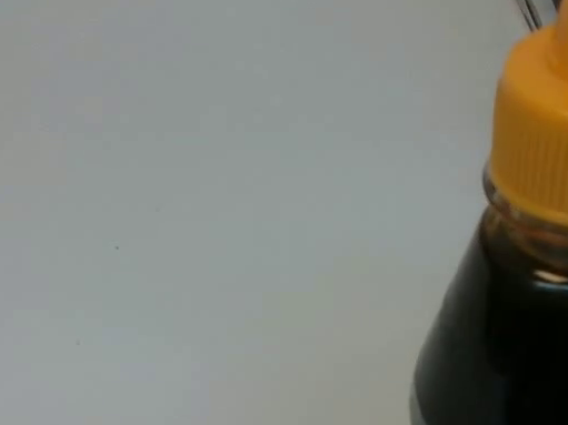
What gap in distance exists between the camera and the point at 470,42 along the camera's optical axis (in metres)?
0.466

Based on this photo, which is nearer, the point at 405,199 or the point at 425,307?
the point at 425,307

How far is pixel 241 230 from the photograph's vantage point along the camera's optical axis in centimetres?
37.1

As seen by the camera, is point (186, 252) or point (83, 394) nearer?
point (83, 394)

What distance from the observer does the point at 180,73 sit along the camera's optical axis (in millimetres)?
467

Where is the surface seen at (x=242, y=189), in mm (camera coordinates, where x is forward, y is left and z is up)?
(391, 16, 9)

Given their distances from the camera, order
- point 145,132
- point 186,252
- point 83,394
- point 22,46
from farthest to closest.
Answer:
point 22,46, point 145,132, point 186,252, point 83,394

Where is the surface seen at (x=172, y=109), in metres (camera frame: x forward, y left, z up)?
(0.443, 0.049, 0.045)

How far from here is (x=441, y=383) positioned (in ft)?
0.575

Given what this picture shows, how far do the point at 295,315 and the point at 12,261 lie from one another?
0.364 feet

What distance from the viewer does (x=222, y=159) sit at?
1.342 feet

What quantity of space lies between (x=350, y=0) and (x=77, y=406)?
0.277 metres

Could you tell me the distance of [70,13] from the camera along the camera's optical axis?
0.525 m

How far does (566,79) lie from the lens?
140 millimetres

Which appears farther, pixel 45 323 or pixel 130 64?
pixel 130 64

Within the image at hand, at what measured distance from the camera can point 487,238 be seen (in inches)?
6.35

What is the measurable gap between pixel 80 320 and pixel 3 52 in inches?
8.18

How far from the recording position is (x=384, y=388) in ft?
1.000

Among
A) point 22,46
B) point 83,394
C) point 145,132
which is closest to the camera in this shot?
point 83,394

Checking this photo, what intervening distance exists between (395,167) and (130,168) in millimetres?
107

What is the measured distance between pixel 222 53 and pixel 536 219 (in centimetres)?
34.7

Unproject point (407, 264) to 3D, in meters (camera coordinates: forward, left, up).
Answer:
(0.349, -0.043, -0.018)

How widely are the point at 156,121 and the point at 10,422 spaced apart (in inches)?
6.70
